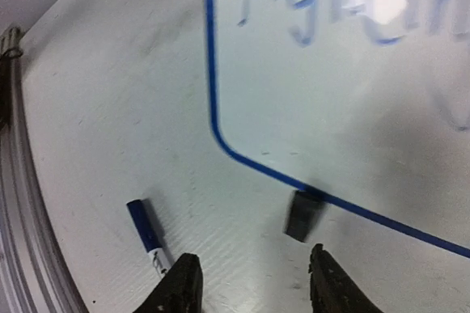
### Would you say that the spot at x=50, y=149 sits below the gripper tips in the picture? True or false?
false

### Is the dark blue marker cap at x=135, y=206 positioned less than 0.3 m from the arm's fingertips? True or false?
true

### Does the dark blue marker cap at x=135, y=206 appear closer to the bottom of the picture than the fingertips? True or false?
false

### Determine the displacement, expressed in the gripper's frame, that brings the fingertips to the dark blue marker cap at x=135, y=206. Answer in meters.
left: 0.087, down: 0.047, forward: 0.078

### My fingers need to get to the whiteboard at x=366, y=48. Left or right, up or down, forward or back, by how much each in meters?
right: 0.037, up: 0.072, forward: 0.031

